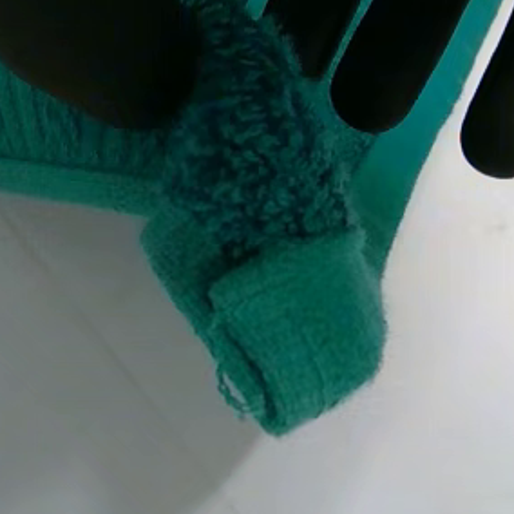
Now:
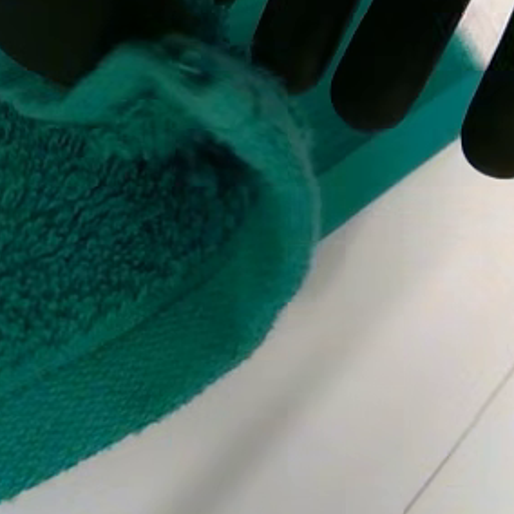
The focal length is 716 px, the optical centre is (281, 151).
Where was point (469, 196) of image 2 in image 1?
out of view
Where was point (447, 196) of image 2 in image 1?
out of view
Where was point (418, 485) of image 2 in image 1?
out of view
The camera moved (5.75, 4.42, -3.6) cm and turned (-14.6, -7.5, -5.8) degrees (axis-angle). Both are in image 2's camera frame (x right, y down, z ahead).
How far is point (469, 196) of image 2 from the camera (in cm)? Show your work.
Same point in image 1: out of view, so can't triangulate
Depth by eye ≈ 24.8 cm
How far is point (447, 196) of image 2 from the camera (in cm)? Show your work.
Same point in image 1: out of view, so can't triangulate
Depth by eye ≈ 24.3 cm
